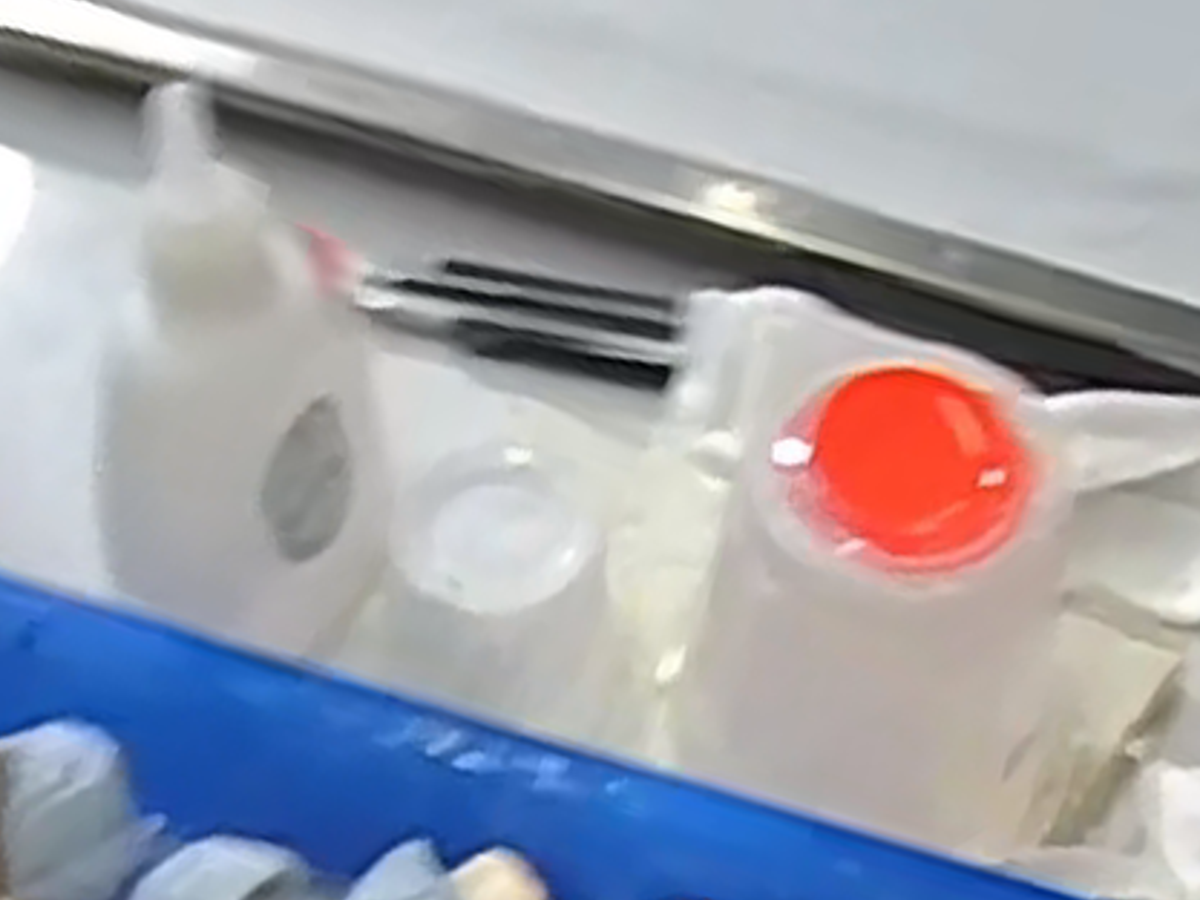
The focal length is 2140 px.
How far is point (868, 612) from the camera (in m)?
0.26
